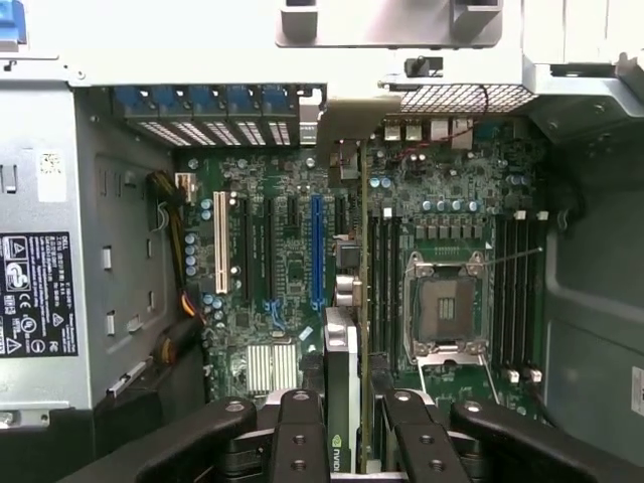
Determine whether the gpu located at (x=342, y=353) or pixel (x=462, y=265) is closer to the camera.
The gpu located at (x=342, y=353) is closer to the camera.

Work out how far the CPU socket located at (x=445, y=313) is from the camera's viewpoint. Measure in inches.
14.0 inches or so.

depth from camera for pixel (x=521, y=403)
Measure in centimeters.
I'd say 36.3 centimeters.

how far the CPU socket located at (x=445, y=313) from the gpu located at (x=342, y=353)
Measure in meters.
My estimate is 0.249 meters.

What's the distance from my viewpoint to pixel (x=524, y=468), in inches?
Its depth is about 3.5 inches.

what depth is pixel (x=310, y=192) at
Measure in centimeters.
It's roughly 34.4 centimeters from the lens.

